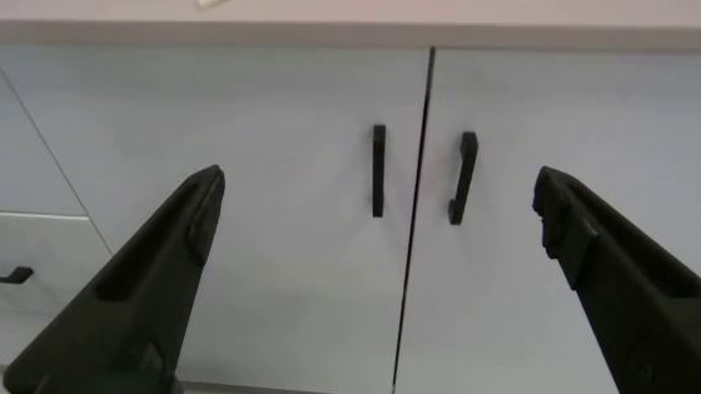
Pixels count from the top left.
Operator: Which is at less depth: point <218, 116> or point <299, 383>?
Robot: Point <218, 116>.
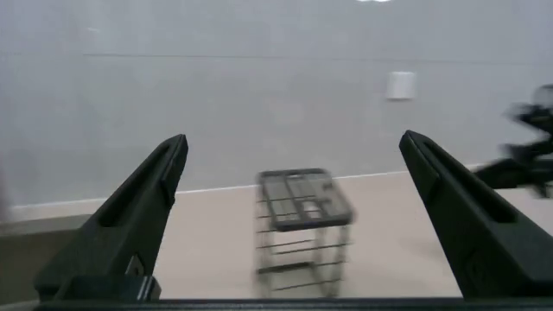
Operator: Which is at less depth: point <274, 167> or point <491, 271>?
Robot: Point <491, 271>.
